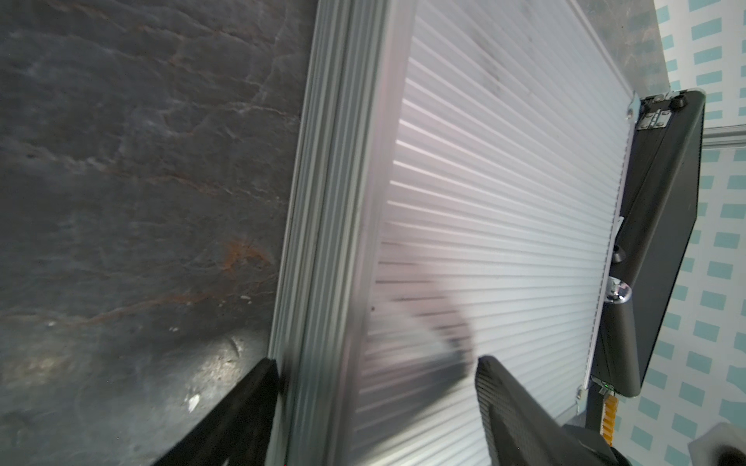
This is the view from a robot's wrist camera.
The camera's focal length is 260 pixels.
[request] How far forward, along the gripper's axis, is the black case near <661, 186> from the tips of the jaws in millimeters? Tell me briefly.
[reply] Something like 178 mm.
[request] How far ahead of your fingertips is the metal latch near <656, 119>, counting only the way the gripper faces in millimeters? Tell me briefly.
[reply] 262 mm forward.
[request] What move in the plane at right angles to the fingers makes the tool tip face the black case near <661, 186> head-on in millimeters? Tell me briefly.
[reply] 276 mm right and 5 mm up, then it's aligned.
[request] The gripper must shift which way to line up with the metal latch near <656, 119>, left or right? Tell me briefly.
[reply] right
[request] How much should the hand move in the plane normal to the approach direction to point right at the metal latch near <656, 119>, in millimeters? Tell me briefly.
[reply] Go 327 mm right and 55 mm up.
